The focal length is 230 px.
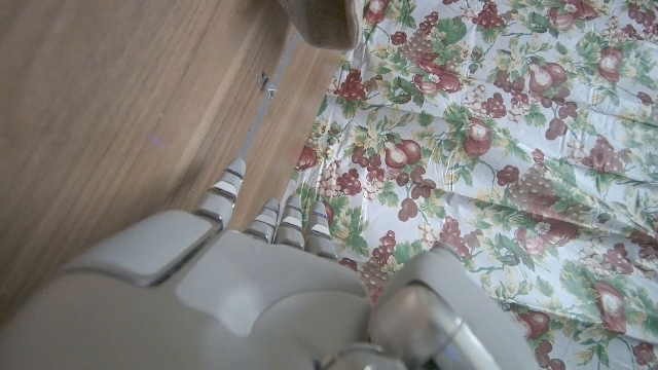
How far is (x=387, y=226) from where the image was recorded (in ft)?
1.65

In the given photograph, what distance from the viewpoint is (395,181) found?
53.6cm

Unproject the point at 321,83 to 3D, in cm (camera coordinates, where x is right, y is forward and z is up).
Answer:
(-2.4, 50.6, 22.4)

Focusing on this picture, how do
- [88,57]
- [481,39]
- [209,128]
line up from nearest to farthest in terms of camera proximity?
1. [88,57]
2. [209,128]
3. [481,39]

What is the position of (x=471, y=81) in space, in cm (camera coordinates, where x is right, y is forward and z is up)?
(35.8, 58.6, 26.4)

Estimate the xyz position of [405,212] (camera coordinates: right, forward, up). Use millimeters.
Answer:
(169, 523, -41)

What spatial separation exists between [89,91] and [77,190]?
0.150 ft

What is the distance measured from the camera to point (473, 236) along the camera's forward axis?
52.4 cm

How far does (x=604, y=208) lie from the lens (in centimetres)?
49.9

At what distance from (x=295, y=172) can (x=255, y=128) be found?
0.26 metres

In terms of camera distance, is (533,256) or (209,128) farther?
(533,256)

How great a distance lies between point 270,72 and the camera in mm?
264

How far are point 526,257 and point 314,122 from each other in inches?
22.25

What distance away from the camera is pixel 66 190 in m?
0.11

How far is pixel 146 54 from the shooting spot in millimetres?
124

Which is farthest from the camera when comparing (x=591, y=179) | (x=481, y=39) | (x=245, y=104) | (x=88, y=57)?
(x=481, y=39)

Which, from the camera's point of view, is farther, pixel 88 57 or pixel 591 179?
pixel 591 179

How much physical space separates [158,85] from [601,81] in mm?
918

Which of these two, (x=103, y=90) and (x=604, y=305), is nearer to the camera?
(x=103, y=90)

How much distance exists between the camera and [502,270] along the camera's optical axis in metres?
0.49

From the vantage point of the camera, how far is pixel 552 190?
50.6 cm

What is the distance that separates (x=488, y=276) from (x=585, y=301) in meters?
0.19

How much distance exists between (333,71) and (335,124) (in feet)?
0.40
